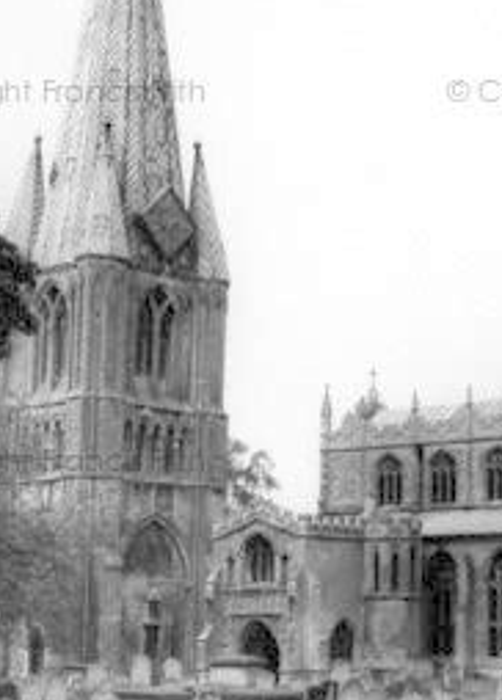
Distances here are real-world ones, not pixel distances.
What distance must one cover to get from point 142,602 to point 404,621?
1100 centimetres

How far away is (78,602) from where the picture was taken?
148 feet

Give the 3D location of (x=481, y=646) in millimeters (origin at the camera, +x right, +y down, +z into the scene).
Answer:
(7646, 9870, 40461)

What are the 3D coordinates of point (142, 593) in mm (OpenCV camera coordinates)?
(-4114, 9248, 47092)

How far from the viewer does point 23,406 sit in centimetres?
5075

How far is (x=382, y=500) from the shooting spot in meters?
48.8

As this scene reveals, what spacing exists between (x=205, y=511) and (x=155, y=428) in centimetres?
385

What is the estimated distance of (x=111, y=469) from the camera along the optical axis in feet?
157

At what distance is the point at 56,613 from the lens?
141ft

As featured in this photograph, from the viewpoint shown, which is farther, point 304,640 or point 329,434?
point 329,434

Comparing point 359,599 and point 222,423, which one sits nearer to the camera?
point 359,599

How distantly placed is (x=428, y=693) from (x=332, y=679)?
3.19 meters

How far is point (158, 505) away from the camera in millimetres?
48963

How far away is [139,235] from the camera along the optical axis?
52428 mm

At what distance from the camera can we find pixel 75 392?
48.9 metres

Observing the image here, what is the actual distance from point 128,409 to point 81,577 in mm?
7237

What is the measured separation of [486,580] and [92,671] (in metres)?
13.6

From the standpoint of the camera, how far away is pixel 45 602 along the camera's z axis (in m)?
34.1

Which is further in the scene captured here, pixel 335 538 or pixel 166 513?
pixel 166 513

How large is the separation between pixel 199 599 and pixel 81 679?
48.2 feet

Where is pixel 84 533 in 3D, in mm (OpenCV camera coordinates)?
(-6012, 6667, 45410)
